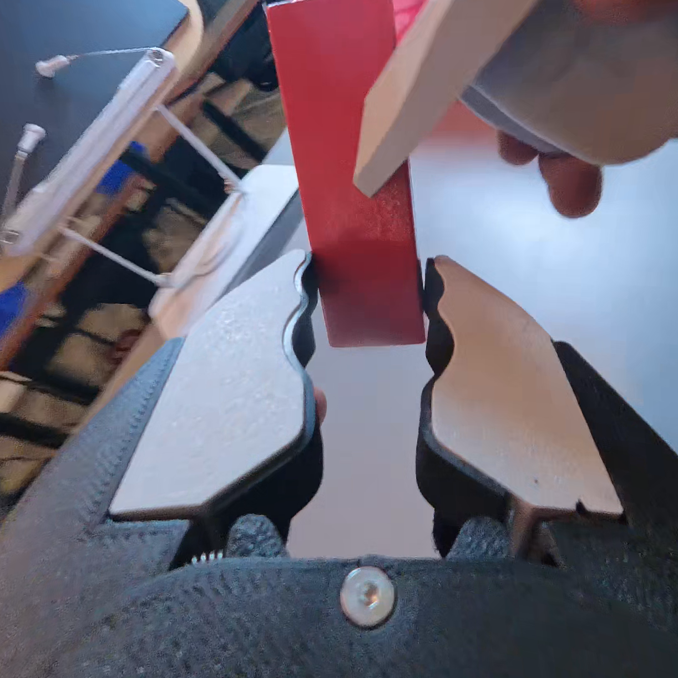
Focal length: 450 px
How far back from the lens is the spot at pixel (338, 312) in inches?
5.3 in.
I wonder if the spot at pixel (35, 319) is further away from the camera than the spot at pixel (654, 82). True or false?
True.
If I'm looking through this camera, how far away is the spot at pixel (80, 347) in inches?
142.9 in.
quick check: the spot at pixel (287, 354) or the spot at pixel (467, 494) closer to cam?
The spot at pixel (467, 494).
Are the camera and the spot at pixel (489, 2) separated by more than 4 in? True or false?
False.
